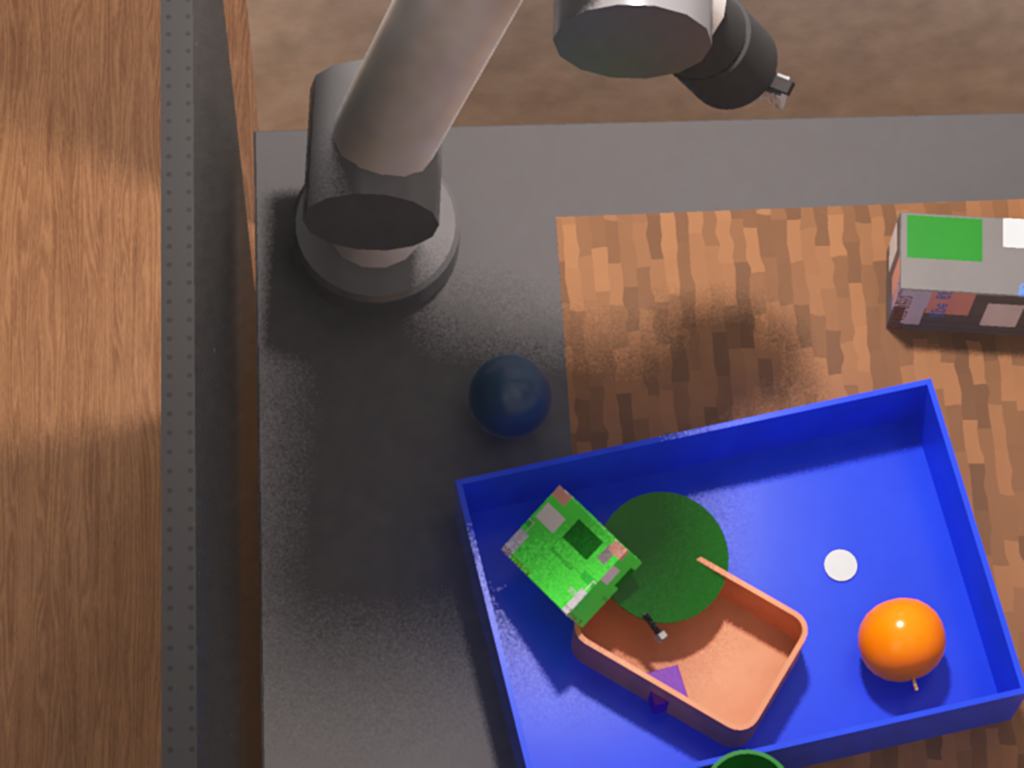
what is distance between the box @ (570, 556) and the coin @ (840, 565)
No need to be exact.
approx 0.2 metres

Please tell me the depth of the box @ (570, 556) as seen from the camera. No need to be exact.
It's about 2.4 metres away.

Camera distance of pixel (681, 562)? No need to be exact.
2.4 metres.

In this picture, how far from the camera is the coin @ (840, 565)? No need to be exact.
The camera is 2.5 metres from the coin @ (840, 565).

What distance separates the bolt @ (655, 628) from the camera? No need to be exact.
The bolt @ (655, 628) sits about 2.4 metres away.

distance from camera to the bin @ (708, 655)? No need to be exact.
The camera is 2.5 metres from the bin @ (708, 655).

